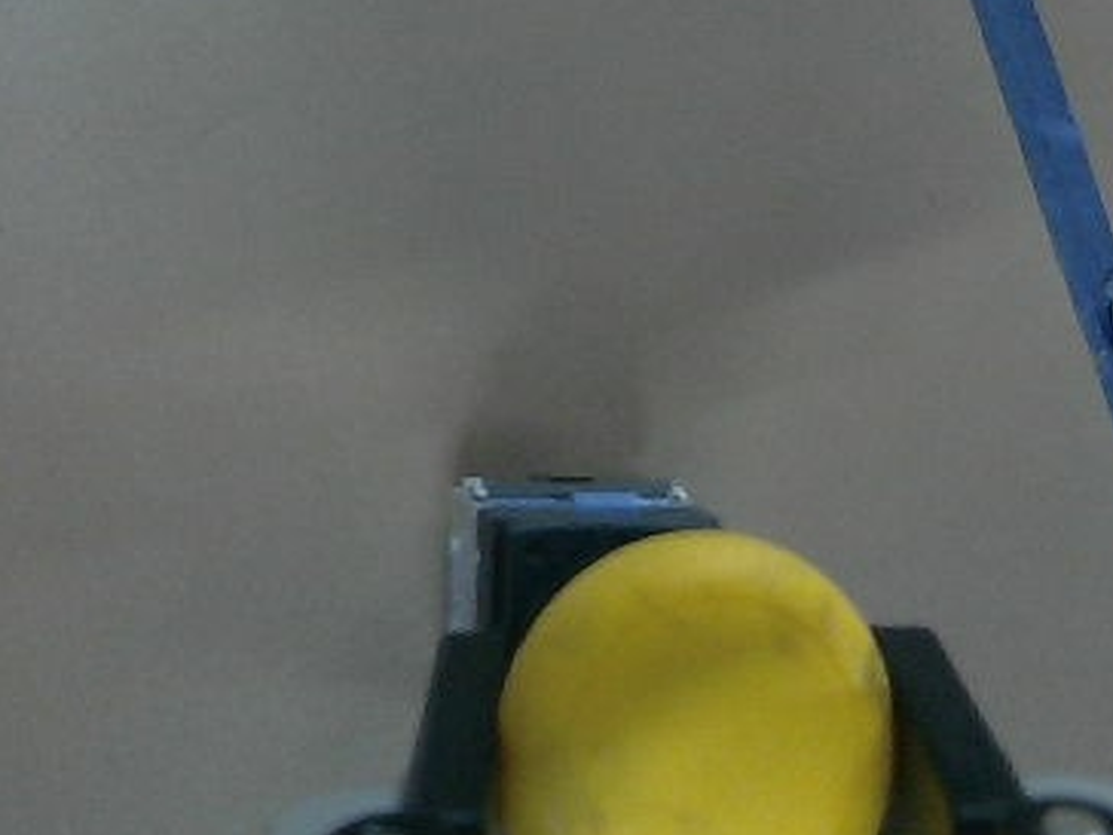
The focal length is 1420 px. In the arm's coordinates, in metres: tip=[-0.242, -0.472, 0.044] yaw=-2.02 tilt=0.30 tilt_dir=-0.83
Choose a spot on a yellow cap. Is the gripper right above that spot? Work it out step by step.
Yellow cap: at (689, 772)
Going straight down, the gripper lands at: (685, 720)
Gap right in the picture: about -0.004 m
Gap up in the picture: about 0.000 m
Picture right, in the arm's axes = (cos(yaw), sin(yaw)) = (cos(-2.02), sin(-2.02)) = (-0.434, -0.901)
Picture up, in the arm's axes = (-sin(yaw), cos(yaw)) = (0.901, -0.434)
Move = gap right * picture right + gap up * picture up = -0.004 * (-0.434, -0.901) + 0.000 * (0.901, -0.434) = (0.002, 0.004) m
Goal = tip + move = (-0.242, -0.472) + (0.002, 0.004) = (-0.240, -0.468) m
Length of the move = sqrt(0.002^2 + 0.004^2) = 0.004 m
Lined up (within 0.02 m)? 0.004 < 0.02, so yes
